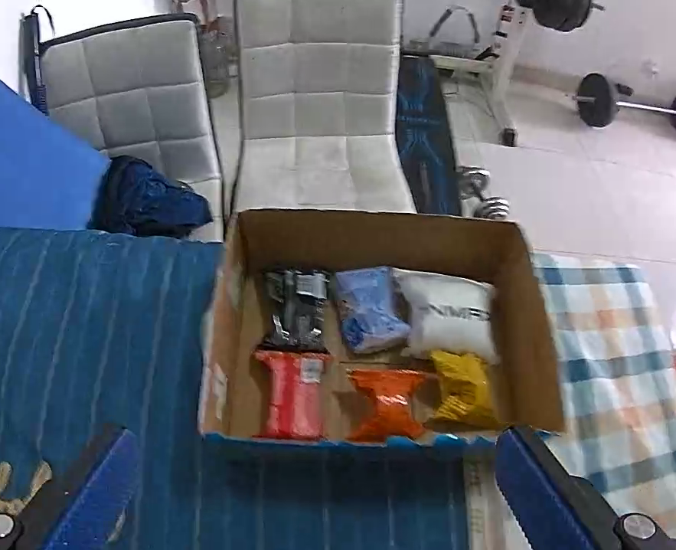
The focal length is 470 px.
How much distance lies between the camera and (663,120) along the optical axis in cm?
228.0

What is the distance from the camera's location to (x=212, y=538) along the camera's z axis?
0.40m

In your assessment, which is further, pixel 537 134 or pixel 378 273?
pixel 537 134

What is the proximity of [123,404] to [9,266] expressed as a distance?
0.889ft

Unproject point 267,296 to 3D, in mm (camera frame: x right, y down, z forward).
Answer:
(-84, 26, 559)

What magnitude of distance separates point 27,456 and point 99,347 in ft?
0.53

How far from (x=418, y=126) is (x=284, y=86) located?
705 millimetres

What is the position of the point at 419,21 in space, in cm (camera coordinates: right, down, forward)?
(38.5, -117.4, 192.8)

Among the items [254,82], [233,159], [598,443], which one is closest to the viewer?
[598,443]

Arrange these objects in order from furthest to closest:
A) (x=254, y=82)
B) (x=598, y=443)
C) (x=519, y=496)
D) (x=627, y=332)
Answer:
1. (x=254, y=82)
2. (x=627, y=332)
3. (x=598, y=443)
4. (x=519, y=496)

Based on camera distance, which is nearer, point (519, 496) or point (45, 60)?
point (519, 496)

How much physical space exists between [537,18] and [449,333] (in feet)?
5.83

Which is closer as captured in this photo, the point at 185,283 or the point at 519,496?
the point at 519,496

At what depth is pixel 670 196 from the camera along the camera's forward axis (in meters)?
1.86

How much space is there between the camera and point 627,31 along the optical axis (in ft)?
6.23

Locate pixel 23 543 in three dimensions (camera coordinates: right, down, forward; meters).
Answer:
(-0.057, 0.049, 0.061)

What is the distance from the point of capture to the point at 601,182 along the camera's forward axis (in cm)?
184.0

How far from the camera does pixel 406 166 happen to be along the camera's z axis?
5.107 ft

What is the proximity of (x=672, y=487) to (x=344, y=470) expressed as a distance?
0.42 metres

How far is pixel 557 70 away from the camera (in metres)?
2.18

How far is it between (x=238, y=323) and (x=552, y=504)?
46.7cm

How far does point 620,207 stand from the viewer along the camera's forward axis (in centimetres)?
176.4

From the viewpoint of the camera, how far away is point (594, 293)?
59.8 cm
